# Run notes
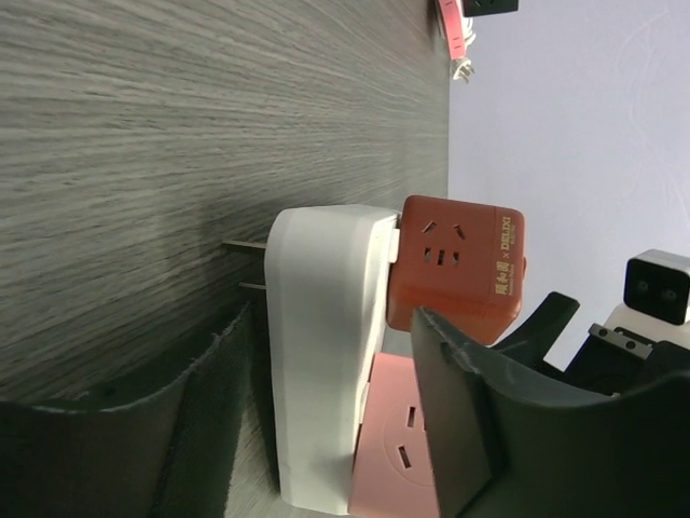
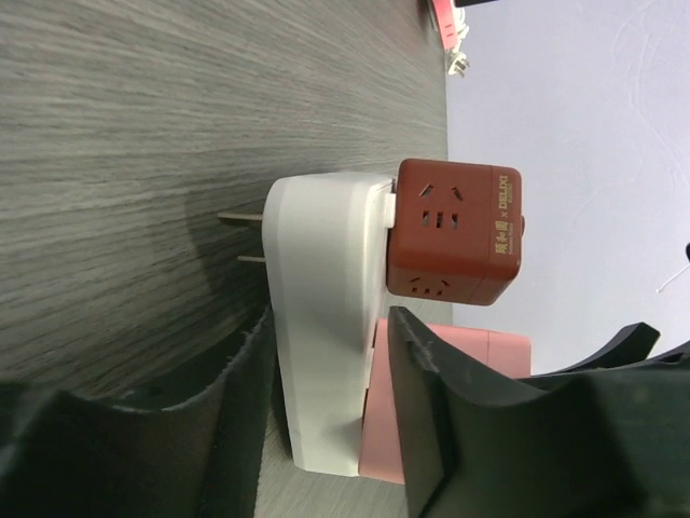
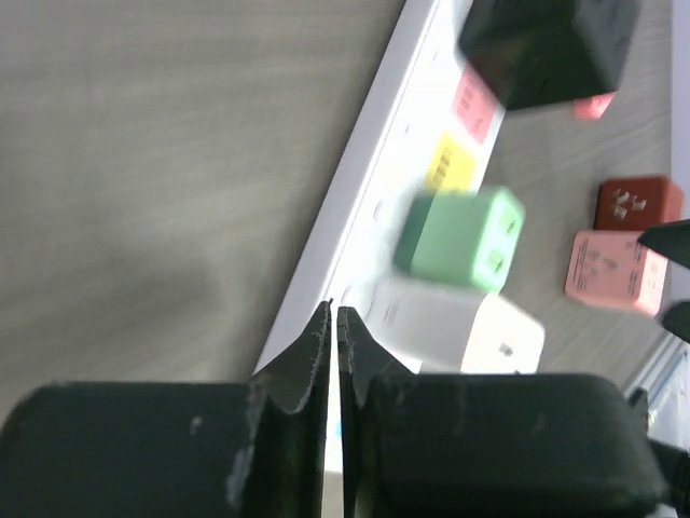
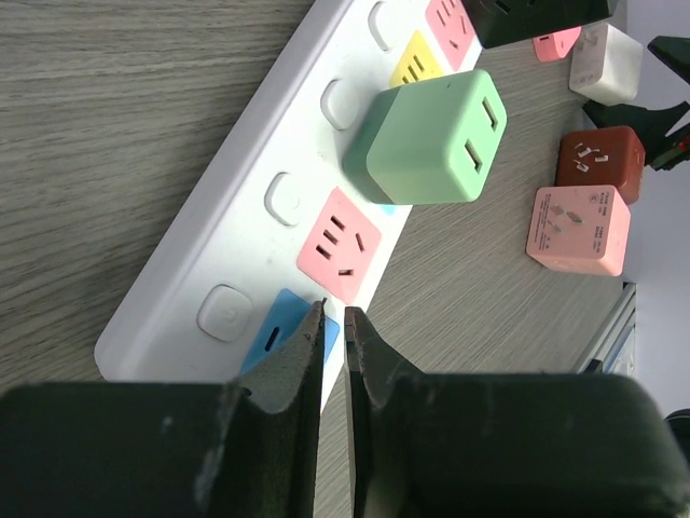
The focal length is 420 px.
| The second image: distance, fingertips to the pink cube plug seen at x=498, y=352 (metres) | 0.07 |
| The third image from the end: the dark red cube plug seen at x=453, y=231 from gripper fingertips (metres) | 0.06 |
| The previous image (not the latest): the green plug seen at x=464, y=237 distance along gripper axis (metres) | 0.04 |
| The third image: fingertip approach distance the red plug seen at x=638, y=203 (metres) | 0.20 |
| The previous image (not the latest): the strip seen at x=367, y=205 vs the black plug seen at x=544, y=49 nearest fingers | strip |
